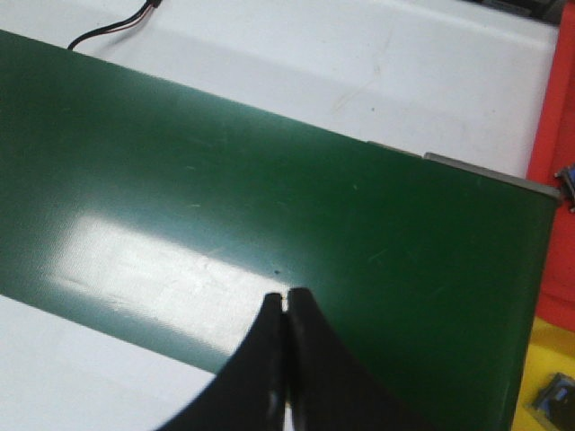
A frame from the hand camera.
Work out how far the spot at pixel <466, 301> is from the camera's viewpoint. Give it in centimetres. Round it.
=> 23 centimetres
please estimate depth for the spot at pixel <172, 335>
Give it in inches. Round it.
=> 9 inches
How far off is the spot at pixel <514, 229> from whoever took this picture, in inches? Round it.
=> 9 inches
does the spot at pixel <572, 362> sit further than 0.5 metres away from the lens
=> nope
